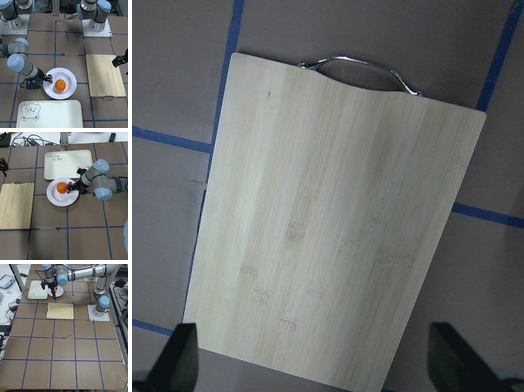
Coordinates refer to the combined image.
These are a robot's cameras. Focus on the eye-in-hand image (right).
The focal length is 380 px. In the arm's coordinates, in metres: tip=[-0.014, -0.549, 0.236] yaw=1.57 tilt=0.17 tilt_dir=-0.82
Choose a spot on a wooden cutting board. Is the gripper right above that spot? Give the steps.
Wooden cutting board: at (336, 221)
Going straight down, the gripper lands at: (322, 201)
Offset right in the image ≈ 0.013 m
Offset up in the image ≈ -0.021 m
Image right, in the arm's axes = (cos(yaw), sin(yaw)) = (cos(1.57), sin(1.57)) = (0.001, 1.000)
Image up, in the arm's axes = (-sin(yaw), cos(yaw)) = (-1.000, 0.001)
Move = offset right × image right + offset up × image up = 0.013 × (0.001, 1.000) + (-0.021) × (-1.000, 0.001) = (0.021, 0.013) m
Goal = tip + move = (-0.014, -0.549) + (0.021, 0.013) = (0.007, -0.536) m
Length of the move = √(0.021² + 0.013²) = 0.025 m
Lined up (within 0.02 m)? 0.025 ≥ 0.02, so no
